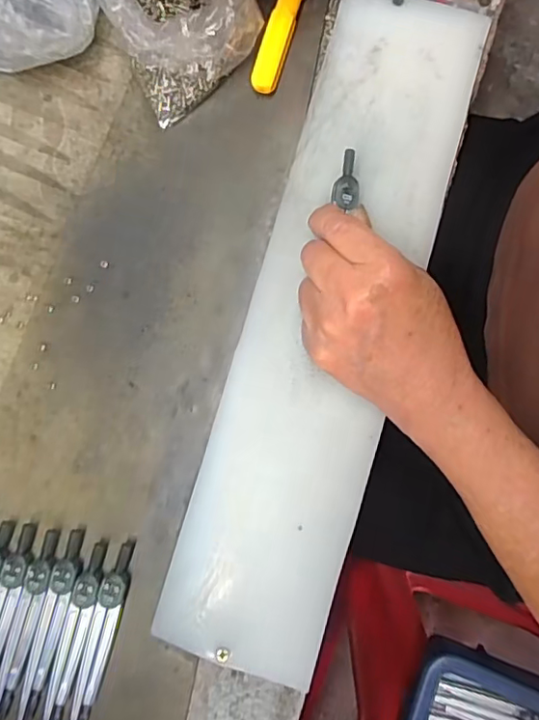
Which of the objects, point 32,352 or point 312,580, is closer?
point 312,580

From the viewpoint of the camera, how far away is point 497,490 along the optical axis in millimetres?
274

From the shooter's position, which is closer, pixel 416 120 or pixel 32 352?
pixel 416 120

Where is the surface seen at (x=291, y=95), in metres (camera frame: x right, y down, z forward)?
(0.014, -0.164, 0.331)

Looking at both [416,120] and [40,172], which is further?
[40,172]

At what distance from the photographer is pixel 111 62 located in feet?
1.16

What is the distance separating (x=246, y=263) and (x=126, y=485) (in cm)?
14.8

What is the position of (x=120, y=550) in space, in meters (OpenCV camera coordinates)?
(-0.083, 0.106, 0.339)

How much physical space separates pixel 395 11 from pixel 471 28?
4.7cm

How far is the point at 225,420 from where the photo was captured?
1.098 feet

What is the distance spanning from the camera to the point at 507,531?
28.1 centimetres

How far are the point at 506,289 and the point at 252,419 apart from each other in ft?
0.64

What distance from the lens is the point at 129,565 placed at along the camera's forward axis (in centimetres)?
33.9

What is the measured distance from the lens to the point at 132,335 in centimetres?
34.7

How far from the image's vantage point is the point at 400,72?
320 mm

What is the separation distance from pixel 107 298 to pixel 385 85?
0.21 metres

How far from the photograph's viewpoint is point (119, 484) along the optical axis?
343mm

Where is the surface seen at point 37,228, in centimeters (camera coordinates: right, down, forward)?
(-14.2, -8.3, 35.6)

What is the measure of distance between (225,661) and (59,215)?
0.28m

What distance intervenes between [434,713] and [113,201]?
45.0 cm

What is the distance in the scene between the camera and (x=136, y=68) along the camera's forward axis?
0.34 m
